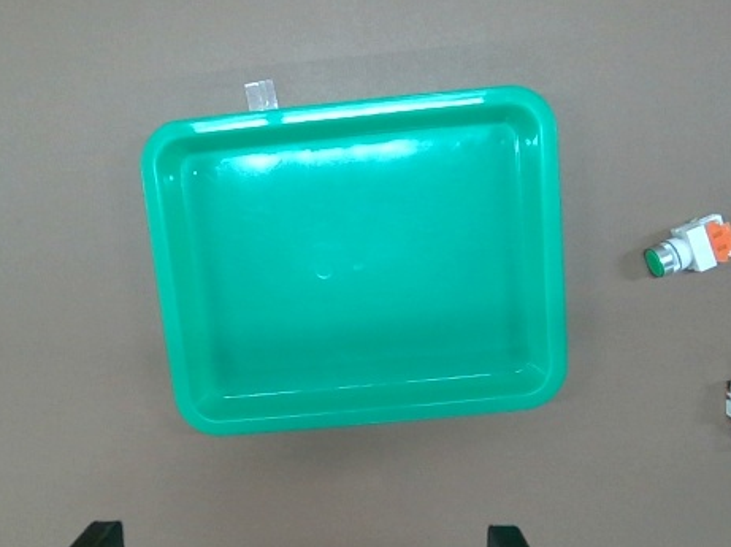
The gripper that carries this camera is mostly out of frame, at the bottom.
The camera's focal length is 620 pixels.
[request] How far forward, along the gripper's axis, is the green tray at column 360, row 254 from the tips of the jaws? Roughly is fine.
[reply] 37cm
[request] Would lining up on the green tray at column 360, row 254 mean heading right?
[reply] Yes
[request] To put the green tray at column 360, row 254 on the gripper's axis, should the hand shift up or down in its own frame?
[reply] Up
